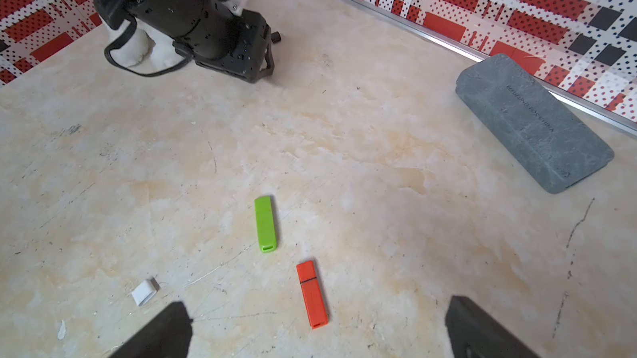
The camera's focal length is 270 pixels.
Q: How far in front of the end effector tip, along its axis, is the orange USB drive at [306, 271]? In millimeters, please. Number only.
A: 135
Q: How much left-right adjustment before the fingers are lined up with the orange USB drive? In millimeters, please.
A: 11 left
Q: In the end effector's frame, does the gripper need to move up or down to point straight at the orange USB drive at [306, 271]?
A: down
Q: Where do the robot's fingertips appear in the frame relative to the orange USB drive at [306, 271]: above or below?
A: below
